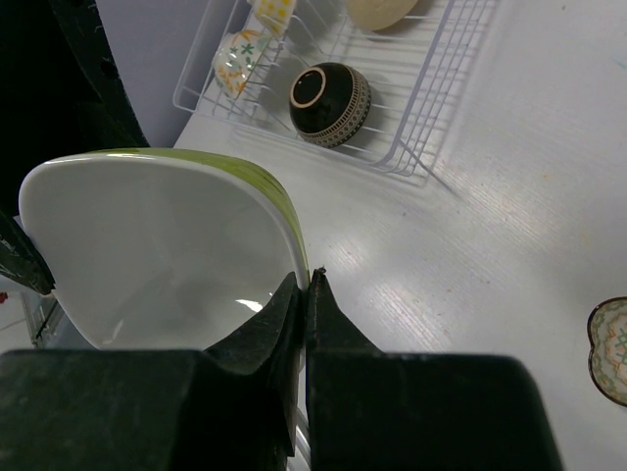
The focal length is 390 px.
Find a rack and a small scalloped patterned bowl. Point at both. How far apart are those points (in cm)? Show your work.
Rack: pixel (399, 146), depth: about 48.5 cm
Small scalloped patterned bowl: pixel (608, 318), depth: about 32.0 cm
Difference across the image: about 23.0 cm
Depth difference = 48.5 - 32.0 = 16.5 cm
Straight-line distance = sqrt(difference across the image^2 + depth difference^2) = sqrt(23.0^2 + 16.5^2) = 28.3 cm
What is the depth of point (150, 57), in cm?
68.9
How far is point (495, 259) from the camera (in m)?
0.397
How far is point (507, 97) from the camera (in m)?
0.418
